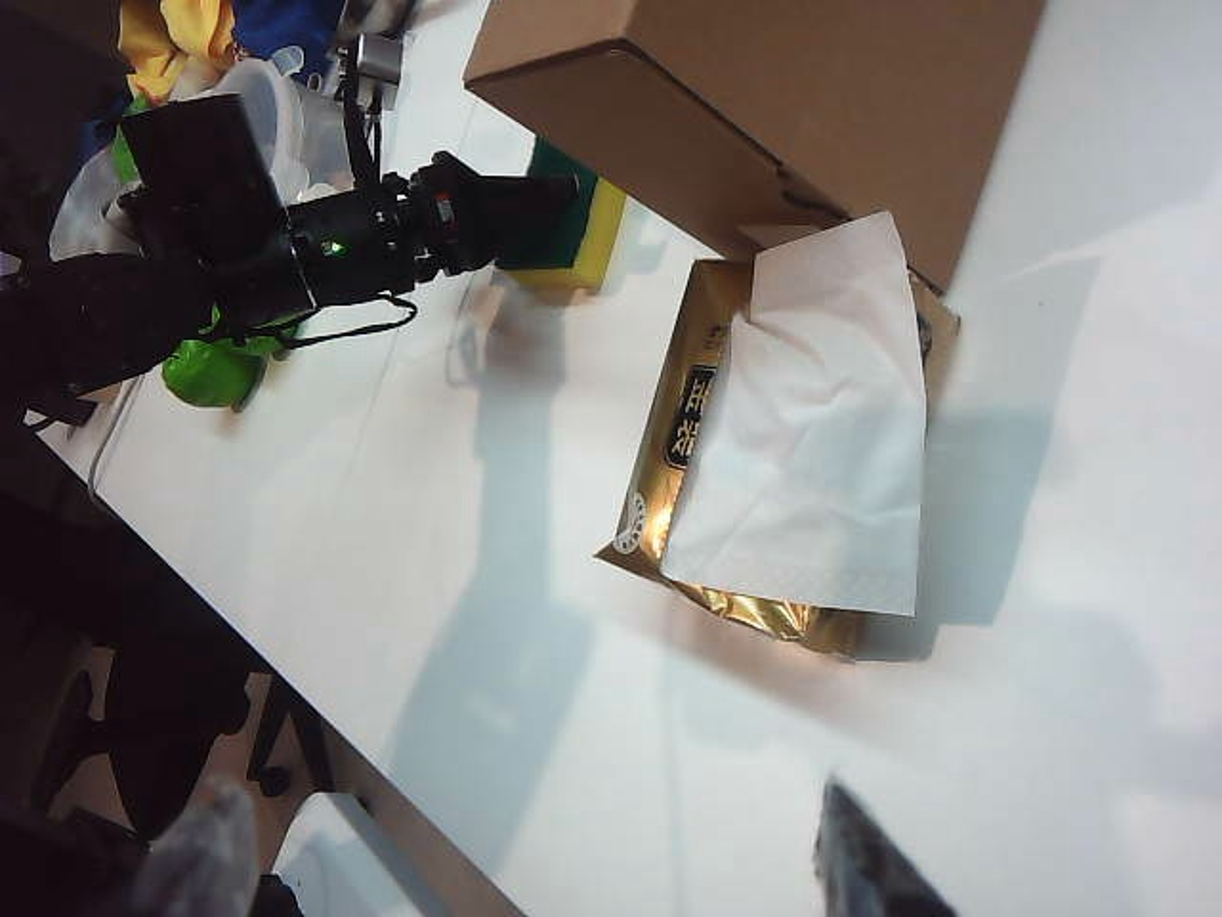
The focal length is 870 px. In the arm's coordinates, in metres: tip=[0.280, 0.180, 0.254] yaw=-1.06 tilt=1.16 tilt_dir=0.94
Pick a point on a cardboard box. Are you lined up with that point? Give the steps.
Cardboard box: pixel (762, 96)
Going straight down, the gripper lands at: (1155, 846)
Error right in the image ≈ -0.026 m
Error up in the image ≈ 0.196 m
Image right, in the arm's axes = (cos(yaw), sin(yaw)) = (cos(-1.06), sin(-1.06)) = (0.489, -0.872)
Image up, in the arm's axes = (-sin(yaw), cos(yaw)) = (0.872, 0.489)
Move = error right × image right + error up × image up = -0.026 × (0.489, -0.872) + 0.196 × (0.872, 0.489) = (0.158, 0.119) m
New position = tip + move = (0.280, 0.180) + (0.158, 0.119) = (0.438, 0.299) m
Length of the move = √(0.158² + 0.119²) = 0.198 m
Lined up (within 0.02 m)? 0.198 ≥ 0.02, so no
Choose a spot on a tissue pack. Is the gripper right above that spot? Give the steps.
Tissue pack: pixel (802, 459)
Going straight down, the gripper lands at: (1155, 846)
Error right in the image ≈ -0.065 m
Error up in the image ≈ 0.117 m
Image right, in the arm's axes = (cos(yaw), sin(yaw)) = (cos(-1.06), sin(-1.06)) = (0.489, -0.872)
Image up, in the arm's axes = (-sin(yaw), cos(yaw)) = (0.872, 0.489)
Move = error right × image right + error up × image up = -0.065 × (0.489, -0.872) + 0.117 × (0.872, 0.489) = (0.070, 0.114) m
New position = tip + move = (0.280, 0.180) + (0.070, 0.114) = (0.350, 0.294) m
Length of the move = √(0.070² + 0.114²) = 0.134 m
Lined up (within 0.02 m)? 0.134 ≥ 0.02, so no
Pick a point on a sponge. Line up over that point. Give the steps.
Sponge: pixel (571, 239)
Going straight down, the gripper lands at: (1155, 846)
Error right in the image ≈ -0.216 m
Error up in the image ≈ 0.303 m
Image right, in the arm's axes = (cos(yaw), sin(yaw)) = (cos(-1.06), sin(-1.06)) = (0.489, -0.872)
Image up, in the arm's axes = (-sin(yaw), cos(yaw)) = (0.872, 0.489)
Move = error right × image right + error up × image up = -0.216 × (0.489, -0.872) + 0.303 × (0.872, 0.489) = (0.159, 0.337) m
New position = tip + move = (0.280, 0.180) + (0.159, 0.337) = (0.439, 0.517) m
Length of the move = √(0.159² + 0.337²) = 0.373 m
Already lined up (within 0.02 m)? 0.373 ≥ 0.02, so no
